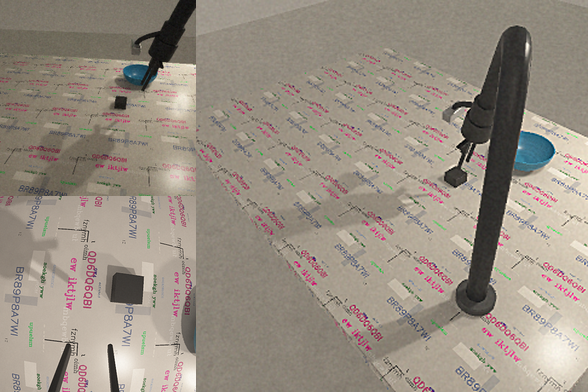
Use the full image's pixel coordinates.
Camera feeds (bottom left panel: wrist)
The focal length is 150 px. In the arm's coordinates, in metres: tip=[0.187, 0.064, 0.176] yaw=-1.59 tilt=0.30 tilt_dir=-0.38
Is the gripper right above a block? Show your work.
Block: pixel (127, 288)
Going straight down, the gripper lands at: (86, 327)
Gap right in the image ≈ 0.066 m
Gap up in the image ≈ 0.065 m
Image right, in the arm's axes = (cos(yaw), sin(yaw)) = (cos(-1.59), sin(-1.59)) = (-0.019, -1.000)
Image up, in the arm's axes = (-sin(yaw), cos(yaw)) = (1.000, -0.019)
Move = gap right · image right + gap up · image up = 0.066 · (-0.019, -1.000) + 0.065 · (1.000, -0.019) = (0.064, -0.067) m
Target = tip + move = (0.187, 0.064) + (0.064, -0.067) = (0.251, -0.003) m
Length of the move = √(0.064² + (-0.067)²) = 0.093 m
Lined up (within 0.02 m)? 0.093 ≥ 0.02, so no
